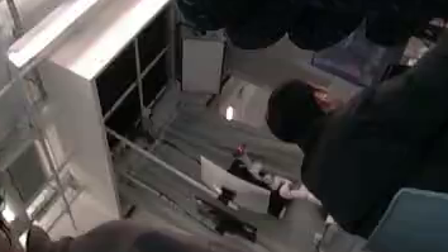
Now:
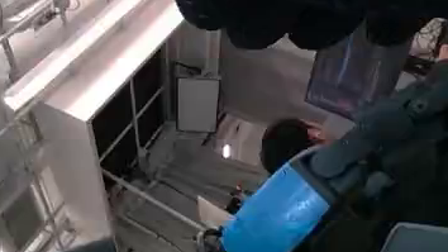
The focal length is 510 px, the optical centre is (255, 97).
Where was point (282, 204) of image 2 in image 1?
moved
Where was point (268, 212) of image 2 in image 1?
moved
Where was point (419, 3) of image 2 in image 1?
on the gripper
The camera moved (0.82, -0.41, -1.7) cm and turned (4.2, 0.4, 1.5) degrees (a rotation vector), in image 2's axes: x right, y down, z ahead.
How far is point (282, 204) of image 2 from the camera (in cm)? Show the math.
Match in image 1: it moved, so can't triangulate
Depth by eye ≈ 21.3 cm
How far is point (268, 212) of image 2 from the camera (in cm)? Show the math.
Match in image 1: it moved, so can't triangulate
Depth by eye ≈ 21.5 cm
